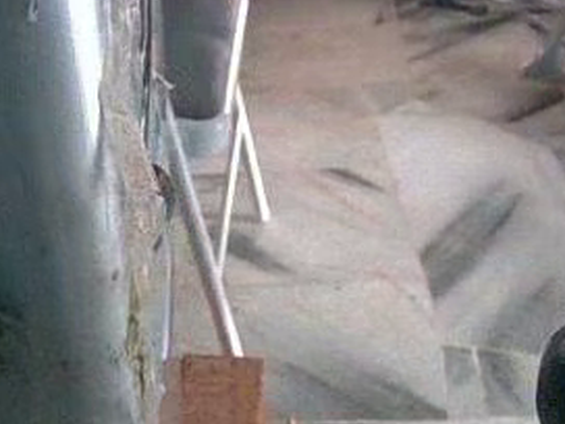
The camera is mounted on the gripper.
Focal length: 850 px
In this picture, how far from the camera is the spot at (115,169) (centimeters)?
10.2 centimetres.
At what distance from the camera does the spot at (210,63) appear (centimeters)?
96.9 centimetres.
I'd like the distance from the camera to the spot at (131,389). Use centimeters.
11.8 centimetres.
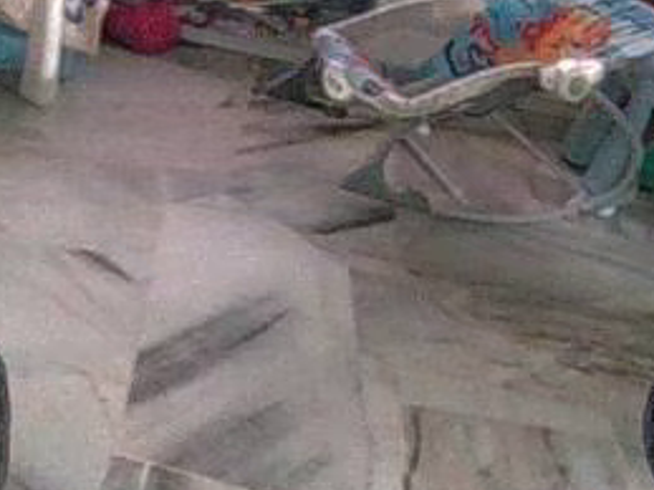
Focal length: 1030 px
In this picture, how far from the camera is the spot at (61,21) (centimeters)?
196.2 centimetres.
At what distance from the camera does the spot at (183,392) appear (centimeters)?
132.9 centimetres.
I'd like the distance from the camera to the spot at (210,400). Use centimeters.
132.6 centimetres.
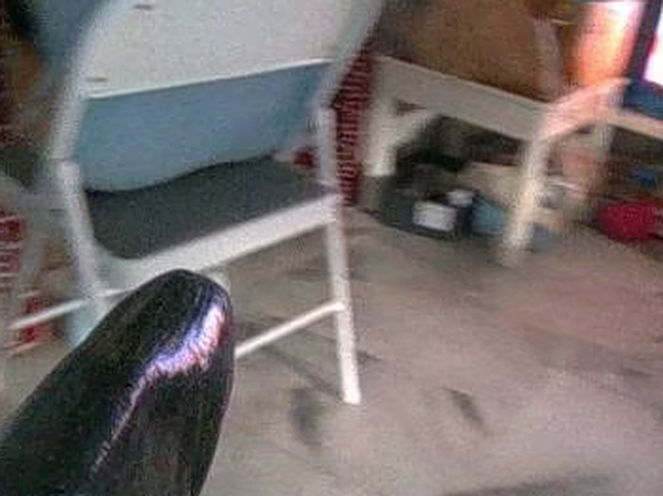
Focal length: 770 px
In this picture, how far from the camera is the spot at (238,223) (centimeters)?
102.4 centimetres.
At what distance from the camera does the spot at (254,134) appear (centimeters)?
114.1 centimetres.
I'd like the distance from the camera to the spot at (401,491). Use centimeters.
113.8 centimetres.
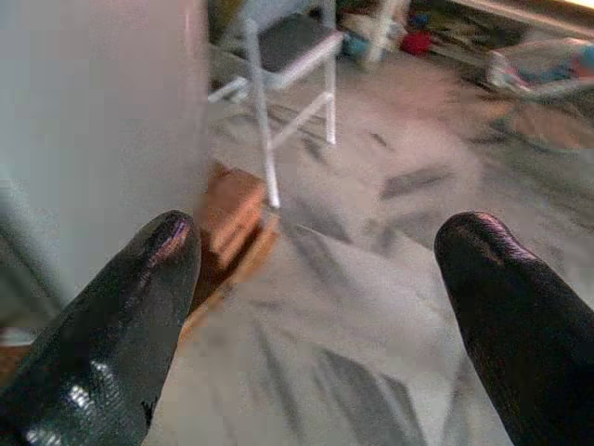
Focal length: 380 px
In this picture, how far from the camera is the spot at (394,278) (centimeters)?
101.8 centimetres.
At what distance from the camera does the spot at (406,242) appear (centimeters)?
111.0 centimetres.
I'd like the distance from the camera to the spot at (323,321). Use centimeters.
90.8 centimetres.
